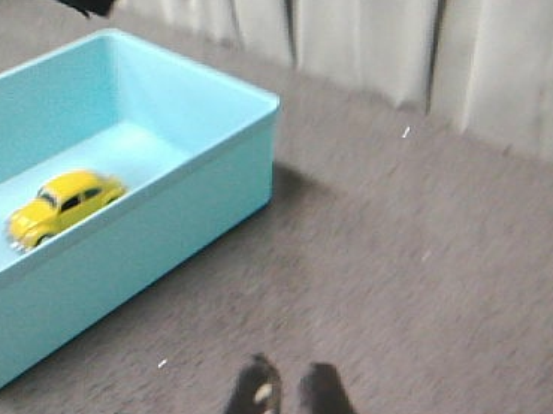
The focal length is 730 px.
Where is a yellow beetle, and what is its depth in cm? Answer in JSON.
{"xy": [75, 195], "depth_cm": 62.9}
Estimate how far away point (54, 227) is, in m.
0.623
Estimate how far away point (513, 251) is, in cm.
61.5
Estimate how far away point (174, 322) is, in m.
0.562
